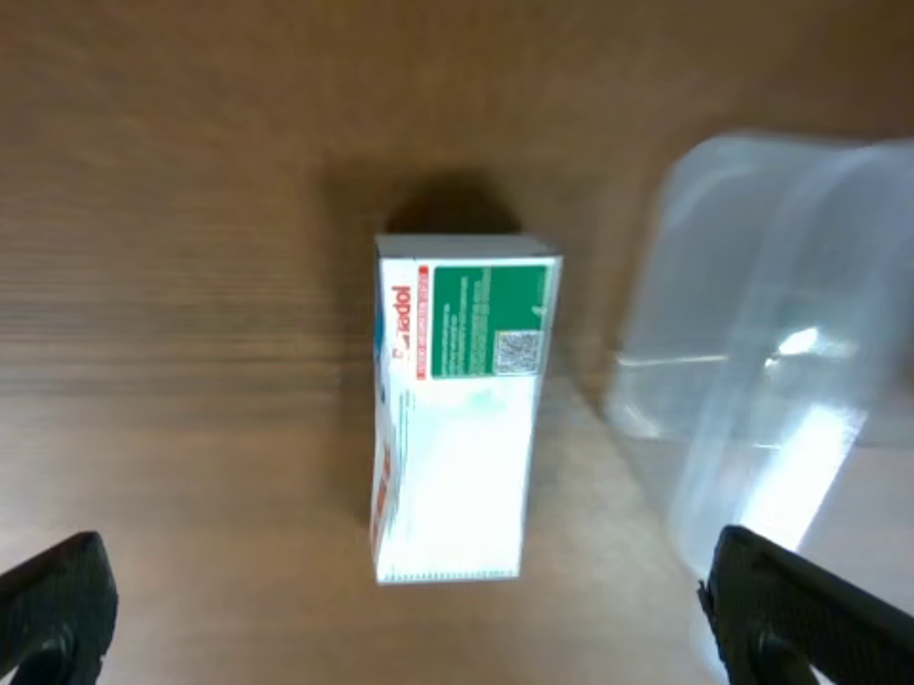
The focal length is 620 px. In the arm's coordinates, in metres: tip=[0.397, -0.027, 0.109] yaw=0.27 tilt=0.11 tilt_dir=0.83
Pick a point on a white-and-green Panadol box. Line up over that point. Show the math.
White-and-green Panadol box: pixel (467, 286)
Spot straight below the gripper: (386, 341)
Error right in the picture ≈ 0.022 m
Error up in the picture ≈ 0.017 m
Picture right, in the arm's axes = (cos(yaw), sin(yaw)) = (cos(0.27), sin(0.27)) = (0.964, 0.267)
Picture up, in the arm's axes = (-sin(yaw), cos(yaw)) = (-0.267, 0.964)
Move = error right * picture right + error up * picture up = 0.022 * (0.964, 0.267) + 0.017 * (-0.267, 0.964) = (0.017, 0.022) m
Goal = tip + move = (0.397, -0.027) + (0.017, 0.022) = (0.414, -0.005) m
Length of the move = sqrt(0.017^2 + 0.022^2) = 0.028 m
Lined up before the move (within 0.02 m)? 0.028 >= 0.02, so no
